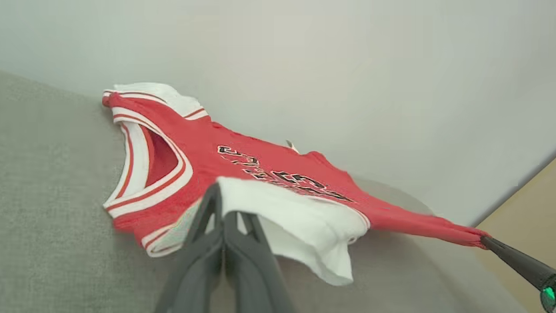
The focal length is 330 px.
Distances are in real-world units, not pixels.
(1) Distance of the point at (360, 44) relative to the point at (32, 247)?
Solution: 71.3 centimetres
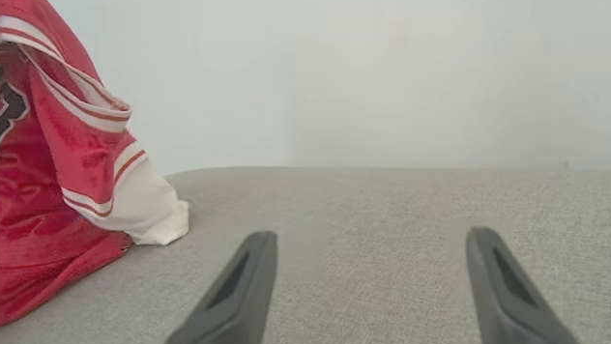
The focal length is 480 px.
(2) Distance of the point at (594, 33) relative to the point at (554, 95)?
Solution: 8.3 centimetres
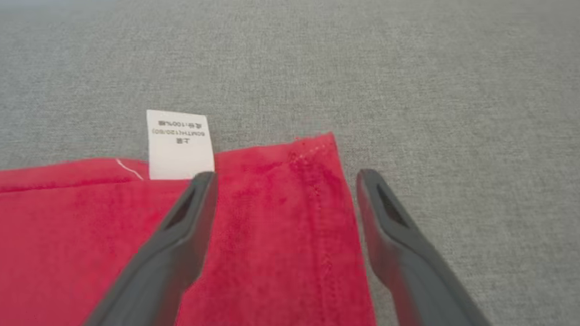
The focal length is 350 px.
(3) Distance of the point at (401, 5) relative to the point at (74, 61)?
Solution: 17.9 centimetres
